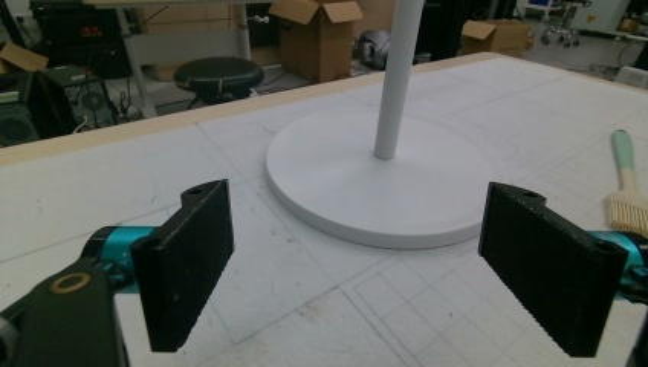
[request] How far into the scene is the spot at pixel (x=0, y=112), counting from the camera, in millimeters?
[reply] about 1065 millimeters
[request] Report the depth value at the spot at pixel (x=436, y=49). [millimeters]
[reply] about 1433 millimeters
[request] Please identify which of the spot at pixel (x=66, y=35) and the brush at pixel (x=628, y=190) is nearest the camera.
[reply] the brush at pixel (x=628, y=190)
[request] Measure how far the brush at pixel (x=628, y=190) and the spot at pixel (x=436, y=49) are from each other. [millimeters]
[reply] about 1314 millimeters
